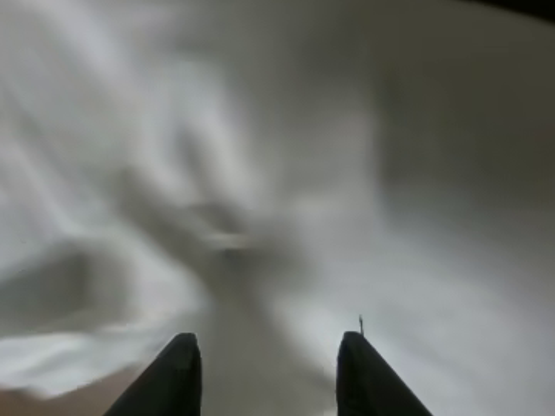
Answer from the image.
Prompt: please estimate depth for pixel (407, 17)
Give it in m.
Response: 0.13 metres

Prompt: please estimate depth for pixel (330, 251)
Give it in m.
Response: 0.15 metres

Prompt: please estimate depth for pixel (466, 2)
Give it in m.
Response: 0.13 metres

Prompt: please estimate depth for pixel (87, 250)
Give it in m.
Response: 0.15 metres

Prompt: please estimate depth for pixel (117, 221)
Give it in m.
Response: 0.15 metres

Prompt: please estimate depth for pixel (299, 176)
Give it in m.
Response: 0.14 metres

